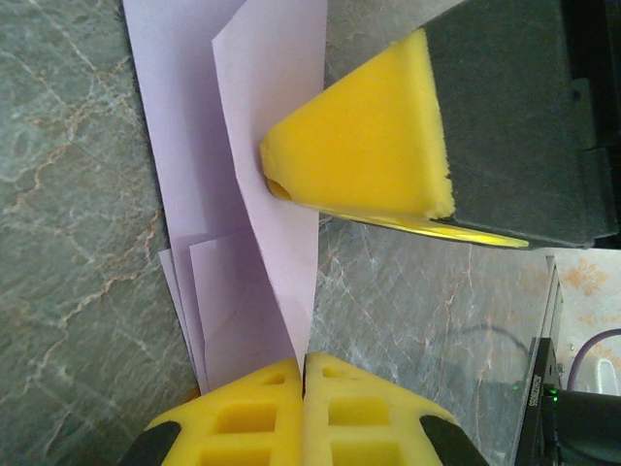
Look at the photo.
Does the point at (x=338, y=223) sit beyond the 9 centimetres mark from the camera?
yes
Can you tell me which is farther away, the point at (x=475, y=38) or the paper at (x=254, y=92)?
the paper at (x=254, y=92)
Length of the straight line joining the paper at (x=254, y=92) and the point at (x=553, y=416)?
about 36.9 centimetres
depth of the point at (x=216, y=80)
about 9.6 centimetres
camera to the point at (x=128, y=24) distance pls
about 8.0 centimetres
Depth to the point at (x=175, y=171), please.
about 8.5 centimetres
